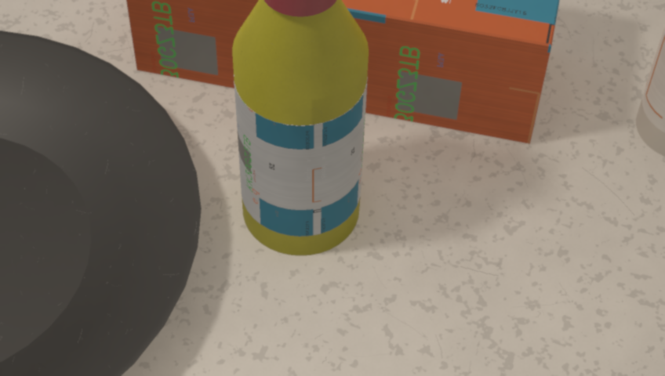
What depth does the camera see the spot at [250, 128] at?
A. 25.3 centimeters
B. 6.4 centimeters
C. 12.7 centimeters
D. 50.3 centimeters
D
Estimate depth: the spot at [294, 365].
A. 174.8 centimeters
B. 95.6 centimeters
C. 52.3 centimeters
C
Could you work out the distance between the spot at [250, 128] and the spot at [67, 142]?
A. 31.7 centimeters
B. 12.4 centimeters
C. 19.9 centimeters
B
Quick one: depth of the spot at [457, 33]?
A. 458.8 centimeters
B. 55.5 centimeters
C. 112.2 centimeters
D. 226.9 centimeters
B
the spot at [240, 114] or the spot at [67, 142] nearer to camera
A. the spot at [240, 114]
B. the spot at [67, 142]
A
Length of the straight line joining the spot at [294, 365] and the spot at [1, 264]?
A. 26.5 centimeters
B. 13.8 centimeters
B
